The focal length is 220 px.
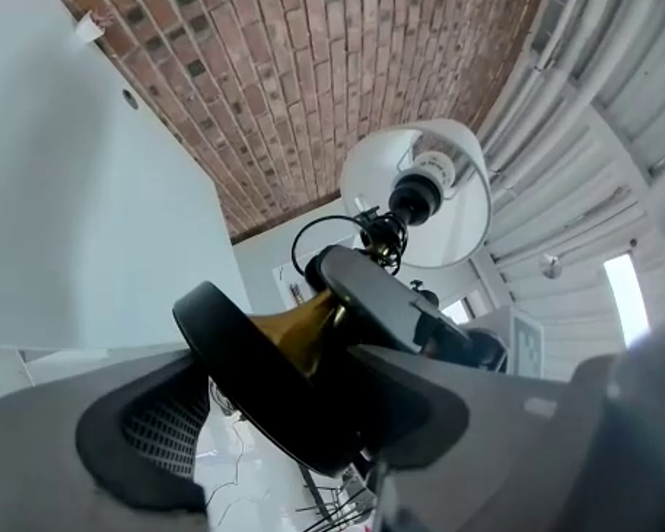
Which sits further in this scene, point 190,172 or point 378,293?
point 190,172

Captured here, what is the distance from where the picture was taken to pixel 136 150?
0.967 feet

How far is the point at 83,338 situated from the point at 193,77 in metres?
0.64

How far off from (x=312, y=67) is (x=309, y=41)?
0.09 m

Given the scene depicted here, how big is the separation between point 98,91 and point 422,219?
0.58 meters

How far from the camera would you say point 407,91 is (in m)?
0.80

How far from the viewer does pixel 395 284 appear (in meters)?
0.12

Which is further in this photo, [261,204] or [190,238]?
[261,204]

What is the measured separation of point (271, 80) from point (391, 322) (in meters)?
0.73

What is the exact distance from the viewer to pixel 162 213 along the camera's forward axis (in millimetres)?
350

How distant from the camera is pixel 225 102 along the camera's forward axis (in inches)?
19.51

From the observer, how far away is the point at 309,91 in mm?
607

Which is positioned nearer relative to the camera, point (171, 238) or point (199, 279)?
point (171, 238)

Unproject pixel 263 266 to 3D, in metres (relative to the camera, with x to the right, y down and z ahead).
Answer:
(-0.388, 0.004, 1.200)

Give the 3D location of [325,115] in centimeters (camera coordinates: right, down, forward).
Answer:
(-0.3, -57.6, 74.3)

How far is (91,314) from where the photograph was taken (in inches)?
5.92

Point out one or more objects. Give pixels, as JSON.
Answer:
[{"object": "shade", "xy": [455, 228]}]

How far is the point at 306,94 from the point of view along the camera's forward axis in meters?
0.61
